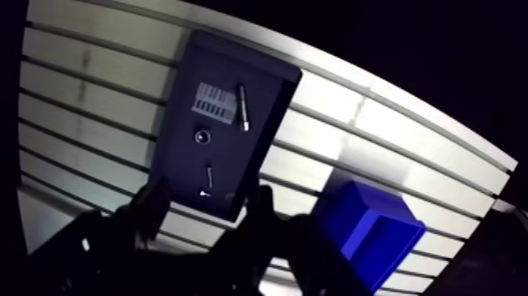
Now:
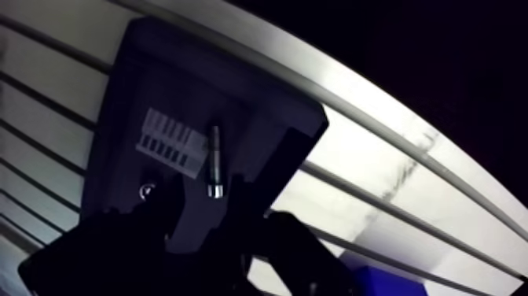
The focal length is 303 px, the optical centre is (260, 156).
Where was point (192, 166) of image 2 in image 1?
[228, 115]
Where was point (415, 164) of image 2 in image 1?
[365, 98]
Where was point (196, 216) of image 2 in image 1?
[232, 151]
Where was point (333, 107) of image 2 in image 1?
[307, 69]
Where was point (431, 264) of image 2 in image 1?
[402, 177]
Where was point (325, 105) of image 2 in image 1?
[302, 69]
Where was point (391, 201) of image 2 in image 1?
[355, 125]
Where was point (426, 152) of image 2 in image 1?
[370, 89]
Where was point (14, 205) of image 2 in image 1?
[83, 180]
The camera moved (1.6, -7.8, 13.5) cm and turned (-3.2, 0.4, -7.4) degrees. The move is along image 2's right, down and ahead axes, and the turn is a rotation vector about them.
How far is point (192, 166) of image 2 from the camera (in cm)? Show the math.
In image 1: (228, 115)
Lens distortion: small
Without the rotation = (228, 115) rotated by (3.2, -0.4, 7.4) degrees = (232, 94)
Shift in y = 94 - 166 = -72 px
Pixels from centre = 94 - 156 = -62 px
Depth = (focal length * move down - pixels from centre * move ahead) / shift = (303 * (-7.8) - (-62) * 13.5) / (-72) = (-2363.4 - (-837)) / (-72) = -1526.4 / (-72) = 21.2 cm
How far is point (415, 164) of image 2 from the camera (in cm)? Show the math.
In image 1: (365, 98)
Lens distortion: too large to triangulate
Depth by eye ≈ 20.5 cm
